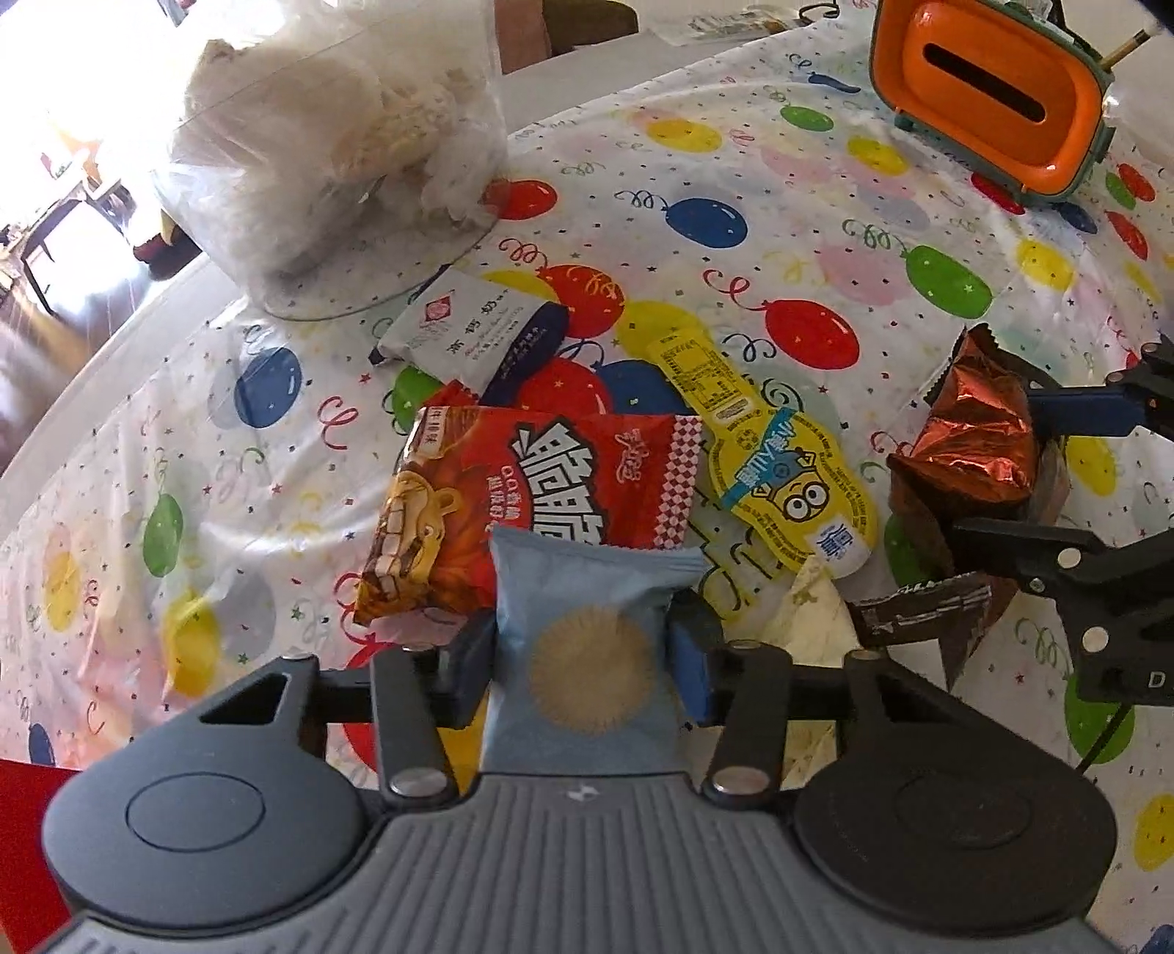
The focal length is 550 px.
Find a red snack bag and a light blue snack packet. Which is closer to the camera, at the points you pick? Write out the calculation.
Red snack bag: at (535, 499), depth ≈ 17.7 cm
Light blue snack packet: at (587, 638), depth ≈ 13.4 cm
Comparison: 13.4 < 17.7
Closer: light blue snack packet
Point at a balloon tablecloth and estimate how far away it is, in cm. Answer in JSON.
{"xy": [806, 242], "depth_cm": 25.8}
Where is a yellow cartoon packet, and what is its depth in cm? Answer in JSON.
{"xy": [777, 455], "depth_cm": 19.8}
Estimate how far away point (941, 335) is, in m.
0.23
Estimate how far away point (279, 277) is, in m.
0.27
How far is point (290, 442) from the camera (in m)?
0.23
